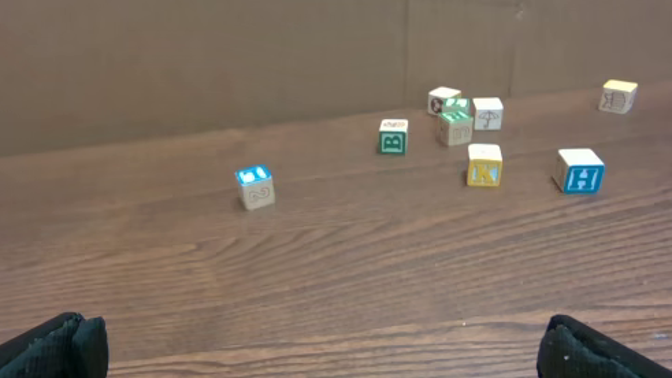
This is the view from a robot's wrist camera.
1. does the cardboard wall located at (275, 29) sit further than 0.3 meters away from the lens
yes
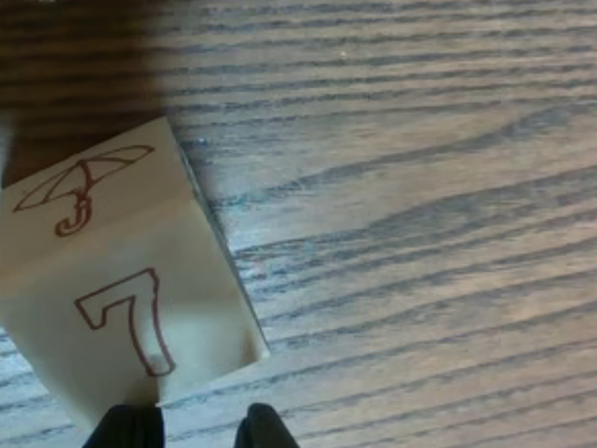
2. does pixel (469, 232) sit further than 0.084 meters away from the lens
yes
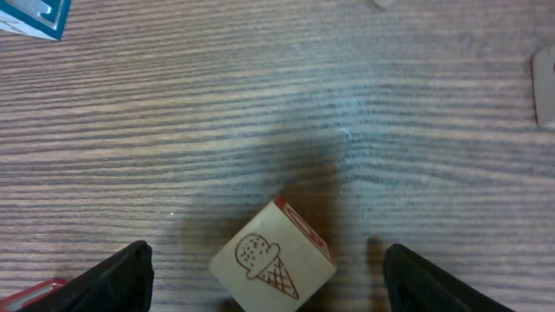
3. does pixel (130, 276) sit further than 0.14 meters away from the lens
no
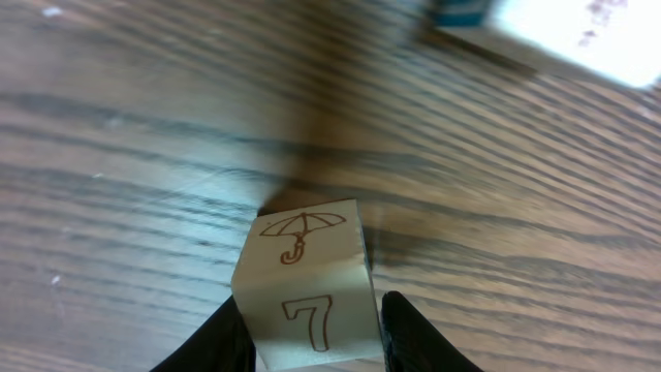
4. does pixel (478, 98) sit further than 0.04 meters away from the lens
yes
